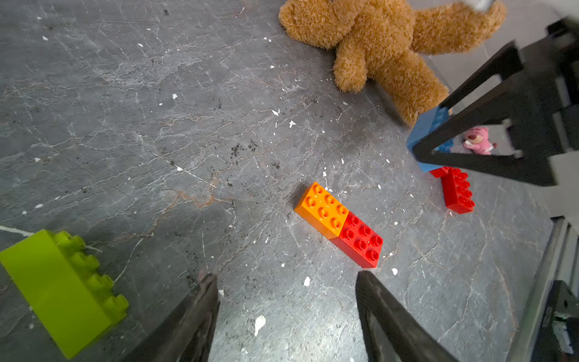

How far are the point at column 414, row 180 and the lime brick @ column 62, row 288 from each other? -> 37.9 cm
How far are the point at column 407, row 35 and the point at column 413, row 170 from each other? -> 19.9 cm
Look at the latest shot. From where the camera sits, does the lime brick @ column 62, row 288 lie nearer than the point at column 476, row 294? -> yes
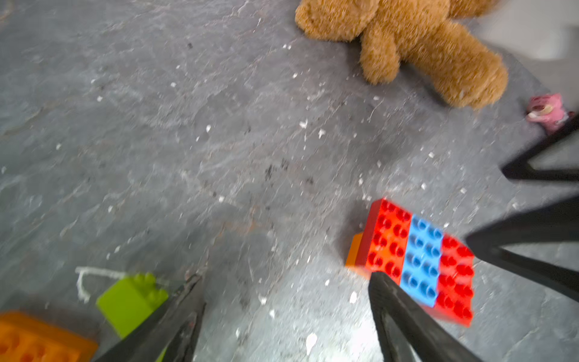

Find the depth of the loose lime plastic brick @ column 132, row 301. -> 13.6 cm
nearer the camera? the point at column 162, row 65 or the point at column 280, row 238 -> the point at column 280, row 238
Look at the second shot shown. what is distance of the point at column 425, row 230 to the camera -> 18.4 cm
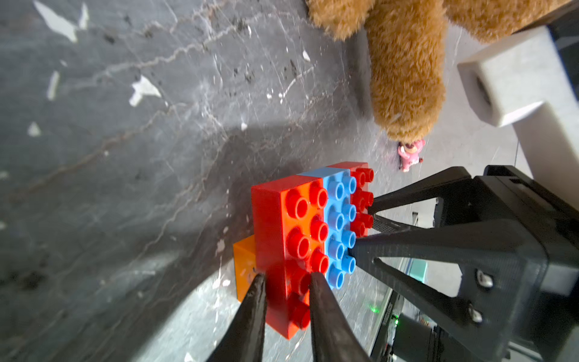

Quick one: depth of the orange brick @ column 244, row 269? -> 10.5 cm
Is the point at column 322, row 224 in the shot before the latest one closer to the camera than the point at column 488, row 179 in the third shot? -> no
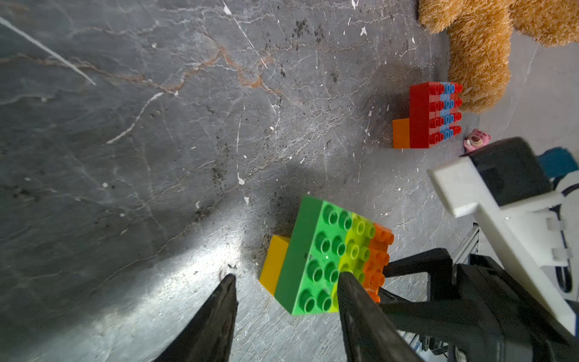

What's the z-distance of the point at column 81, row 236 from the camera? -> 8.8 cm
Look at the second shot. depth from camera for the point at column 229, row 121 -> 23.6 cm
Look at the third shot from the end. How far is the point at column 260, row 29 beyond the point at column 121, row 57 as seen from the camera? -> 6.4 cm
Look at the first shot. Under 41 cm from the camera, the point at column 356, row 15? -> yes
